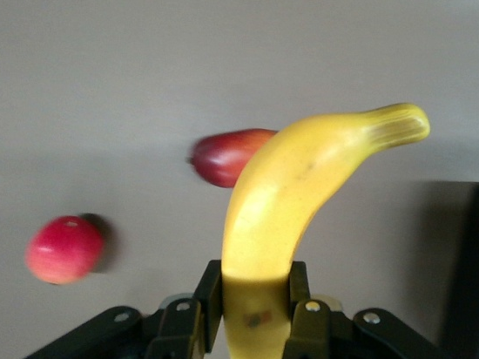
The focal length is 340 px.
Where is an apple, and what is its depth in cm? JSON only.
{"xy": [64, 251], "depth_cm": 38.5}
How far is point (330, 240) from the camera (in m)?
0.415
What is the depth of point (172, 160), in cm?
43.0
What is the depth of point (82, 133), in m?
0.441
